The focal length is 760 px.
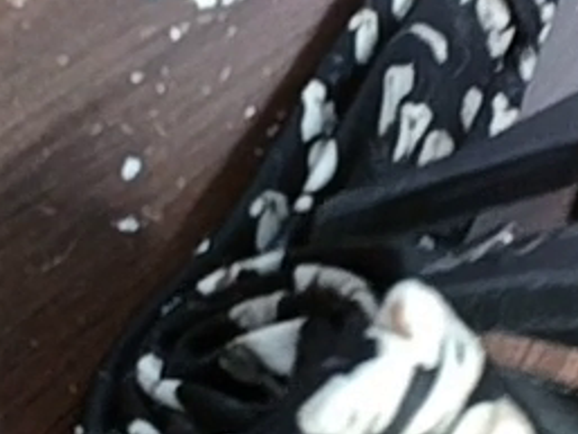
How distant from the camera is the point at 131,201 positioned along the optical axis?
12.9 centimetres

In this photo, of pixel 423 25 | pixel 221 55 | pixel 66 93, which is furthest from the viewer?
pixel 423 25

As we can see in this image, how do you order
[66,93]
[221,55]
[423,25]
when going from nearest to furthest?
1. [66,93]
2. [221,55]
3. [423,25]

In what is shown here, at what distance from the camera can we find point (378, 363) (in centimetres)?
9.1

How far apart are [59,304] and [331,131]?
68mm

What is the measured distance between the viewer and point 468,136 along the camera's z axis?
0.612ft

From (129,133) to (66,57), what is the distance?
1.8 centimetres

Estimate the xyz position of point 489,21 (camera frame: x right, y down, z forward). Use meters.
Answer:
(0.056, -0.054, 0.200)

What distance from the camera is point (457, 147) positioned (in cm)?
18.3

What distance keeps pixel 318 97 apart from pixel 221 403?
0.245 feet

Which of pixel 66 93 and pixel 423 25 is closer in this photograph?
pixel 66 93

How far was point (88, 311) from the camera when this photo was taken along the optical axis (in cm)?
12.1

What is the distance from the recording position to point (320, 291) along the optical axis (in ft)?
0.362

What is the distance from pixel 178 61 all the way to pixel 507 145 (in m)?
0.063

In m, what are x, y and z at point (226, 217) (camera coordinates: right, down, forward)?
(-0.012, 0.000, 0.141)

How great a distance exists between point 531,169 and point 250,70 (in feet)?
0.195

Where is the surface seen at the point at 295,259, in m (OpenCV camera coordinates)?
(0.001, 0.008, 0.137)

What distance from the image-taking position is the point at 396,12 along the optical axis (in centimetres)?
17.9

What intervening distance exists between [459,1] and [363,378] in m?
0.135

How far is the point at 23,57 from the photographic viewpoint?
0.118 metres

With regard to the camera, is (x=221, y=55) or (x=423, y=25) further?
(x=423, y=25)

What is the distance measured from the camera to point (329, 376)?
3.60 inches
